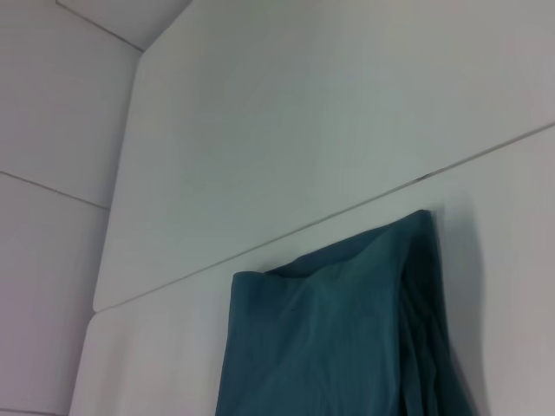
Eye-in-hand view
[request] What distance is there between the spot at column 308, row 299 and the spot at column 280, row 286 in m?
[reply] 0.044 m
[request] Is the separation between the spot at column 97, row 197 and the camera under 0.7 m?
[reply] no
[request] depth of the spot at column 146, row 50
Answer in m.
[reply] 1.230 m
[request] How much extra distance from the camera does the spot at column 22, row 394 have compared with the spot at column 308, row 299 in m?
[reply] 0.379 m
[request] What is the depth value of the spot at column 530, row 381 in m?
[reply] 0.336 m
